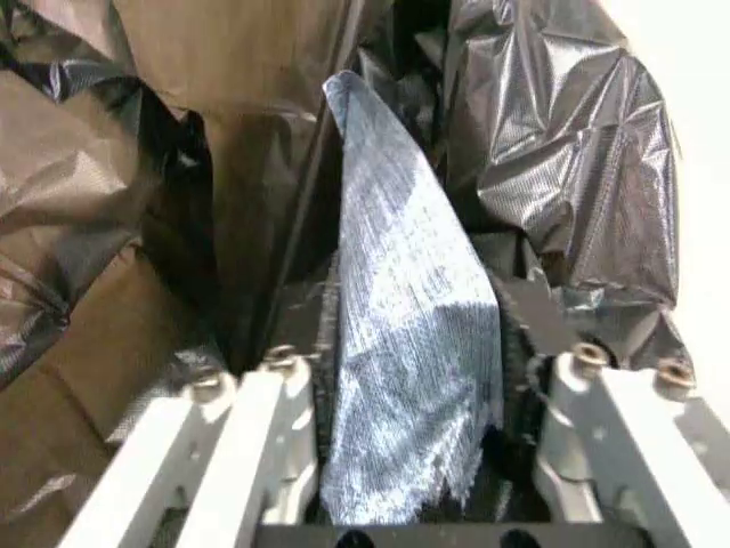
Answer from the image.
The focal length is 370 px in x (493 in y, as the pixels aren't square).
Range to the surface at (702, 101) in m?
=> 0.221 m
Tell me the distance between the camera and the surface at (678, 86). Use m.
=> 0.223 m
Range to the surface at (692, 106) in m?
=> 0.222 m
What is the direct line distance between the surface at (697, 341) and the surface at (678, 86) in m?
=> 0.117 m
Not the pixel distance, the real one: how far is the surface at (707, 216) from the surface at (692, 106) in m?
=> 0.050 m
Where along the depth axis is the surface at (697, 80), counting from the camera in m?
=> 0.221 m
